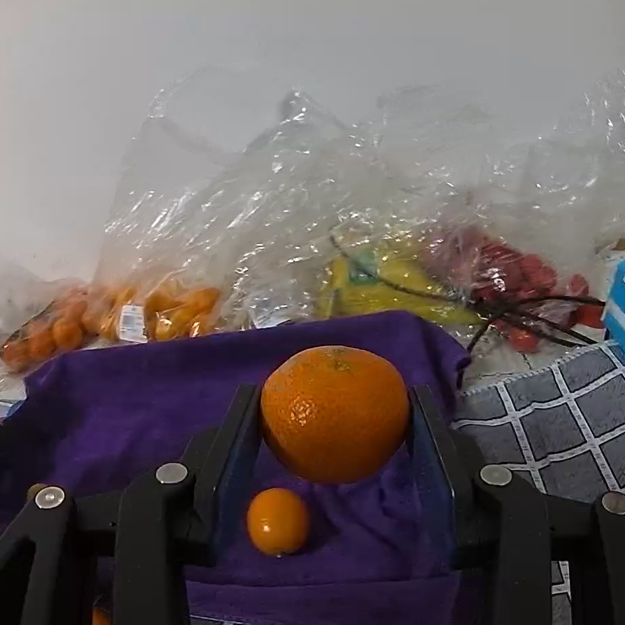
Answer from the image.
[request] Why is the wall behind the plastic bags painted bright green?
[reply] The wall behind the bags isn't green; it is a plain whitish grey.
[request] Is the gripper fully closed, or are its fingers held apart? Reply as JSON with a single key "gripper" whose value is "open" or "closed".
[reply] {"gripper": "open"}
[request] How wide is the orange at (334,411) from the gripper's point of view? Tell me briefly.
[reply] Around 3.9 centimetres, I'd say.
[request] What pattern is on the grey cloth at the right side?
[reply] White grid lines forming checks
